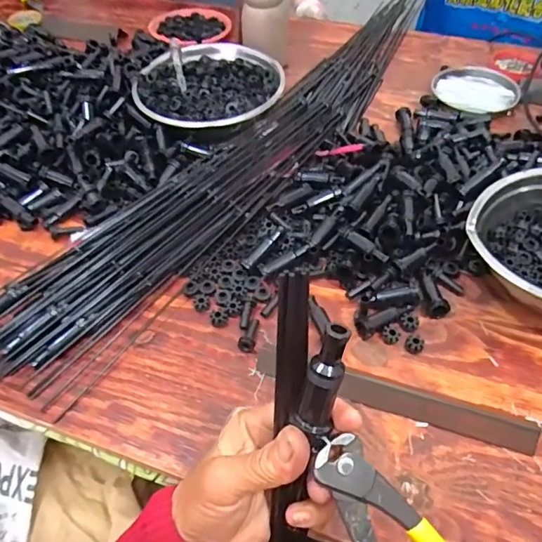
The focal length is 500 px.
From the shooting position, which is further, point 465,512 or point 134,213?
point 134,213

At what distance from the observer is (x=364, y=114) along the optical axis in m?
0.807

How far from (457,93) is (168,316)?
0.627m

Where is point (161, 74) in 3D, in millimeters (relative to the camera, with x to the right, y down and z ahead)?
(-178, -318, 808)

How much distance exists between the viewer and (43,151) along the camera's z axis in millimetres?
695

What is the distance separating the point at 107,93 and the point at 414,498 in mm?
700

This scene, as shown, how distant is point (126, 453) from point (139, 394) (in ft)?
0.194

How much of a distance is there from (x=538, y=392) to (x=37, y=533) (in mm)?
800

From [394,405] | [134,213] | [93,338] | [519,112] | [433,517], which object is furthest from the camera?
[519,112]

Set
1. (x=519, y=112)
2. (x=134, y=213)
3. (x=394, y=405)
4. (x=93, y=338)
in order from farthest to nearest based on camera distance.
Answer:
1. (x=519, y=112)
2. (x=134, y=213)
3. (x=93, y=338)
4. (x=394, y=405)

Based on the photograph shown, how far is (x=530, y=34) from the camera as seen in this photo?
150.6 centimetres

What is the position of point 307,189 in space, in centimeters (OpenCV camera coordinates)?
(4.7, -10.6, 65.0)

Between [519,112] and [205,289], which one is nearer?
[205,289]

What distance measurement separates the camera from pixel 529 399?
1.587ft

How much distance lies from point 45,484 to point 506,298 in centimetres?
77.1

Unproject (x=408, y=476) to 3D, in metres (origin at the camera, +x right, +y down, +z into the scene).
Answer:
(0.121, 0.181, 0.441)

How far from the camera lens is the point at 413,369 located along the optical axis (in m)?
0.508

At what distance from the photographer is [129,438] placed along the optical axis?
0.468m

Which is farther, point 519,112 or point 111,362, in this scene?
point 519,112

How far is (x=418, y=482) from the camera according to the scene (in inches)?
17.20

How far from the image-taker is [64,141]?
27.76 inches

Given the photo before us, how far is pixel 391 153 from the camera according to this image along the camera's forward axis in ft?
2.240

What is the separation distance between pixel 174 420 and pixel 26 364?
16.9cm
